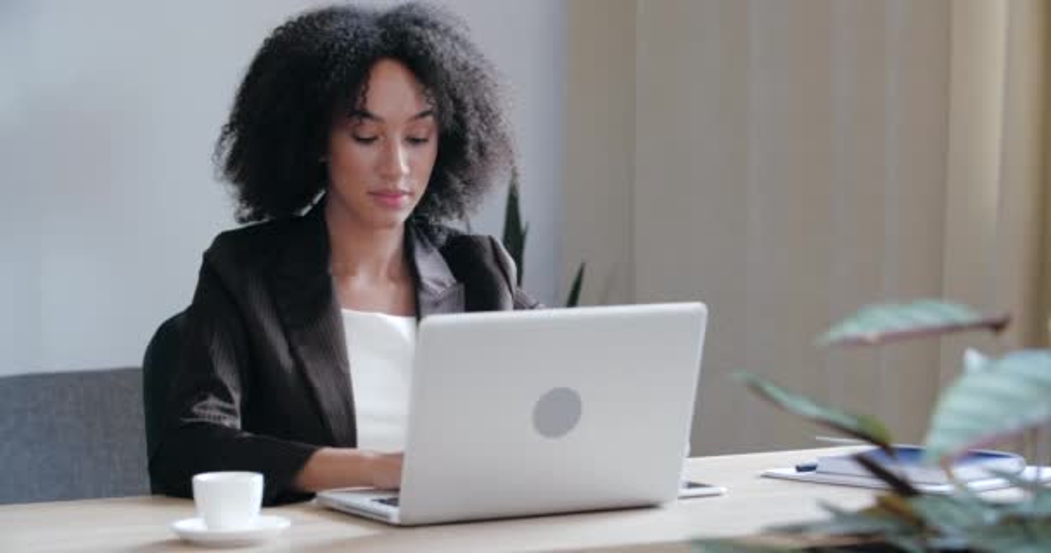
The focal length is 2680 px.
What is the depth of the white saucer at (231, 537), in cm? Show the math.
Edge pixels: (171, 528), (291, 524)
Actual size ≈ 11.9 cm
Apparent size = √((291 − 171)² + (528 − 524)²) = 120 px
Distance from the camera = focal length × actual size / apparent size = 2680 × 11.9 / 120 = 265.8 cm
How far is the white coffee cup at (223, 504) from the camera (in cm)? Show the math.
Edge pixels: (193, 496), (263, 496)
Actual size ≈ 7.1 cm
Apparent size = 263 − 193 = 70 px
Distance from the camera = focal length × actual size / apparent size = 2680 × 7.1 / 70 = 271.8 cm
